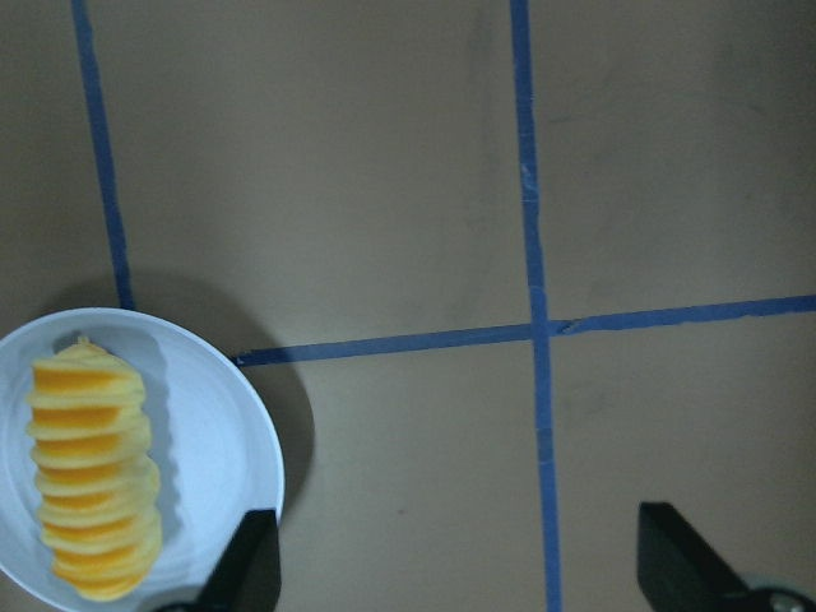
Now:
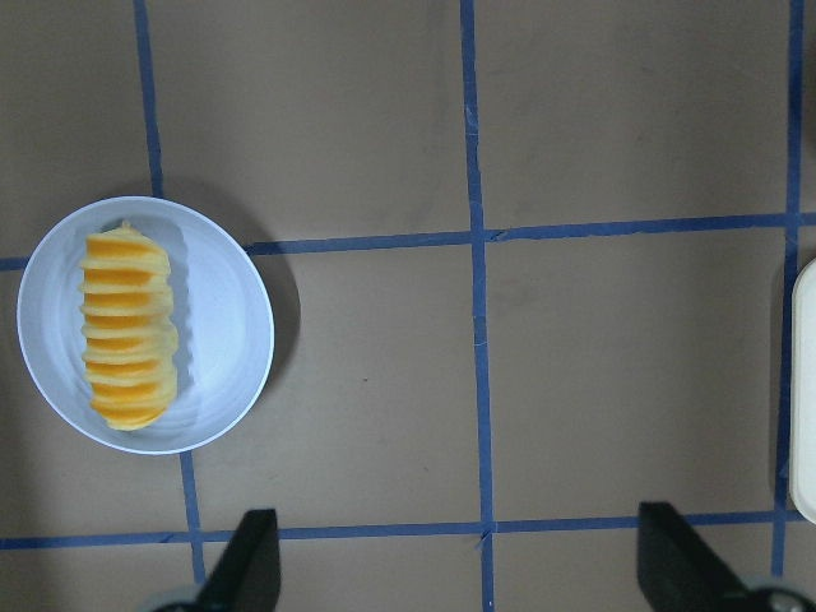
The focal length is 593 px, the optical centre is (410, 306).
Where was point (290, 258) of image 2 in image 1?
[299, 367]
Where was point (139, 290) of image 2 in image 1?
[104, 431]
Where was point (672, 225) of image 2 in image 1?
[790, 305]
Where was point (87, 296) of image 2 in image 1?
[37, 442]
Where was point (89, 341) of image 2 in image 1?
[45, 496]
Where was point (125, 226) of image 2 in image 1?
[83, 343]
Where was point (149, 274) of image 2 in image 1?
[116, 409]
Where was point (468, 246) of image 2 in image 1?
[528, 343]
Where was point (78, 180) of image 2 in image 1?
[19, 279]
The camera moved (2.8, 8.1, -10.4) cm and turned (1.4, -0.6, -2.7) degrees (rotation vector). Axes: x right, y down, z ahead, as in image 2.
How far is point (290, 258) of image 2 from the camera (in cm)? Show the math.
In image 1: (299, 367)
Lens distortion: small
Without the rotation = (299, 367) rotated by (-1.4, 0.6, 2.7) degrees = (302, 376)
Shift in y = 376 - 258 = 118 px
Pixels from centre = 376 - 306 = 70 px
Depth = (focal length · move down - pixels from centre · move ahead) / shift = (593 · 8.1 - 70 · (-10.4)) / 118 = (4803.3 - (-728)) / 118 = 5531.3 / 118 = 46.9 cm
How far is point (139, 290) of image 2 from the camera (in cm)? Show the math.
In image 1: (104, 431)
Lens distortion: small
Without the rotation = (104, 431) rotated by (-1.4, 0.6, 2.7) degrees = (104, 431)
Shift in y = 431 - 290 = 141 px
Pixels from centre = 431 - 306 = 125 px
Depth = (focal length · move down - pixels from centre · move ahead) / shift = (593 · 8.1 - 125 · (-10.4)) / 141 = (4803.3 - (-1300)) / 141 = 6103.3 / 141 = 43.3 cm
